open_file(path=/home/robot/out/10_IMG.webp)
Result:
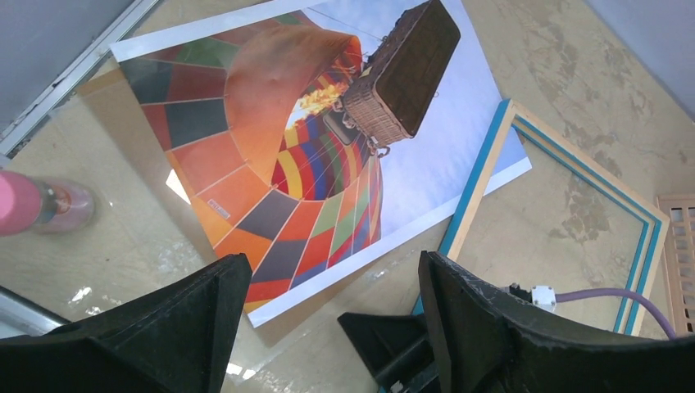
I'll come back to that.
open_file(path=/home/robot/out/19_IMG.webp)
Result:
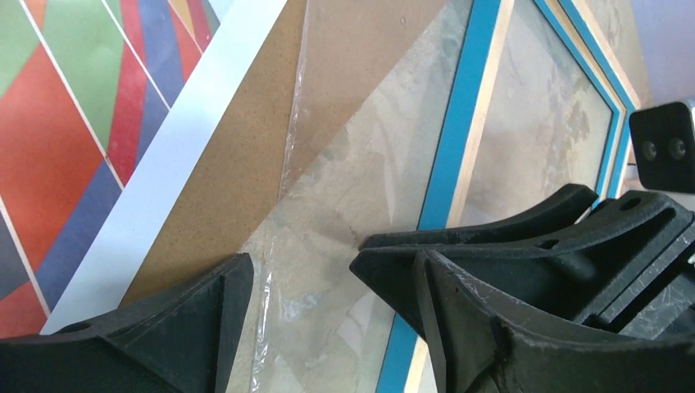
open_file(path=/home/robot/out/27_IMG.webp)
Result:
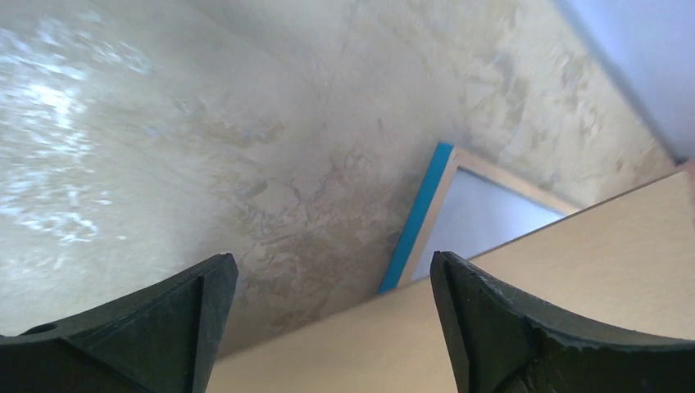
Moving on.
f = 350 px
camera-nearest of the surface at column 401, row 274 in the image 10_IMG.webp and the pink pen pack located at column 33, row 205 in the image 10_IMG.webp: the pink pen pack located at column 33, row 205 in the image 10_IMG.webp
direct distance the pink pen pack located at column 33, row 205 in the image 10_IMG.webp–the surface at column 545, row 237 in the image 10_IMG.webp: 53 cm
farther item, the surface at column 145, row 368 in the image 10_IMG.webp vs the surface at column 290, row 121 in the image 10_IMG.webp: the surface at column 290, row 121 in the image 10_IMG.webp
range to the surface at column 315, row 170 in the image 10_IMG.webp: 38 cm
